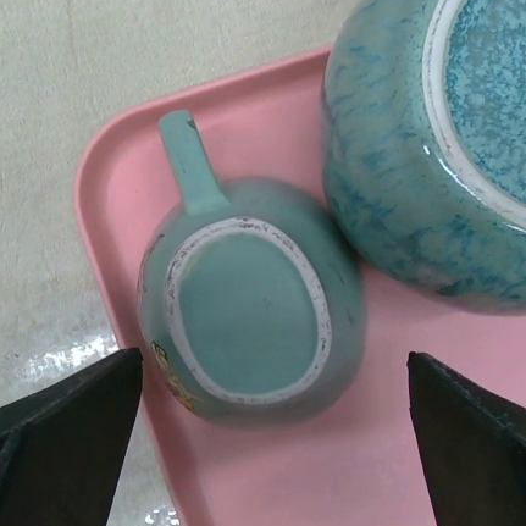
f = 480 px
In screen terms, is the small teal mug seen at (252,299) up or down from the pink tray seen at (320,497)? Answer: Up
To be at the small teal mug seen at (252,299), must the pink tray seen at (320,497) go farther from the camera or closer to it? Answer: Closer
State whether the fingertips appear to the right or left of the pink tray seen at (320,497) in the image. Answer: Left
